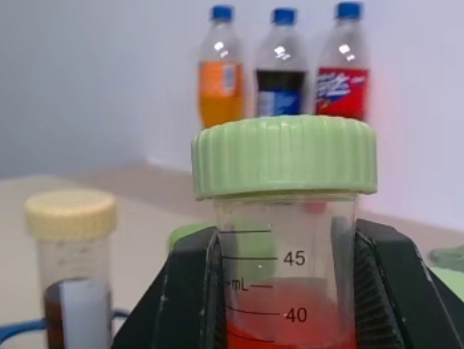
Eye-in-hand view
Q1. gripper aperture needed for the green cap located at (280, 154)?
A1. Probably around 1.1 centimeters.

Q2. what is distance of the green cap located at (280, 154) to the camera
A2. About 8.0 centimeters.

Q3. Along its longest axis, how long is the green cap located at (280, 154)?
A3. Looks like 3.1 centimeters.

